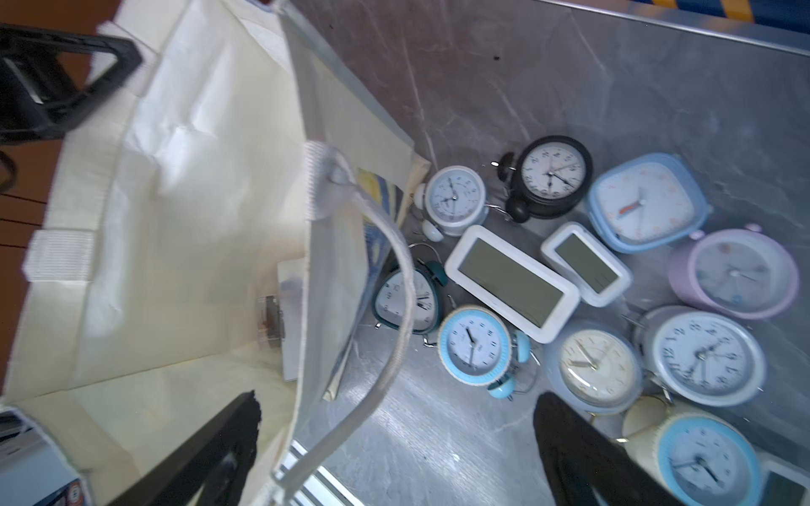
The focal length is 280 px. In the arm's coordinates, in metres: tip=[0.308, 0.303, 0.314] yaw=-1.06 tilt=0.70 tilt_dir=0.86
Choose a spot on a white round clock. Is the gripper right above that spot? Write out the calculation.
White round clock: pixel (595, 367)
Where the gripper would land: (459, 335)
Error right in the picture: about 0.137 m
Error up in the picture: about -0.026 m
Picture right, in the arm's axes = (cos(yaw), sin(yaw)) = (cos(-1.06), sin(-1.06)) = (0.489, -0.872)
Picture up, in the arm's axes = (-sin(yaw), cos(yaw)) = (0.872, 0.489)
Move = error right * picture right + error up * picture up = 0.137 * (0.489, -0.872) + (-0.026) * (0.872, 0.489) = (0.044, -0.132) m
Target = tip + move = (0.308, 0.303) + (0.044, -0.132) = (0.352, 0.171) m
Length of the move = sqrt(0.044^2 + (-0.132)^2) = 0.139 m
Lined up (within 0.02 m)? 0.139 >= 0.02, so no
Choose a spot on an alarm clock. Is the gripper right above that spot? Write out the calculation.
Alarm clock: pixel (732, 273)
Where the gripper would land: (459, 335)
Error right in the picture: about 0.274 m
Error up in the picture: about 0.063 m
Picture right, in the arm's axes = (cos(yaw), sin(yaw)) = (cos(-1.06), sin(-1.06)) = (0.489, -0.872)
Picture up, in the arm's axes = (-sin(yaw), cos(yaw)) = (0.872, 0.489)
Move = error right * picture right + error up * picture up = 0.274 * (0.489, -0.872) + 0.063 * (0.872, 0.489) = (0.189, -0.208) m
Target = tip + move = (0.308, 0.303) + (0.189, -0.208) = (0.497, 0.095) m
Length of the move = sqrt(0.189^2 + (-0.208)^2) = 0.281 m
Lined up (within 0.02 m)? 0.281 >= 0.02, so no
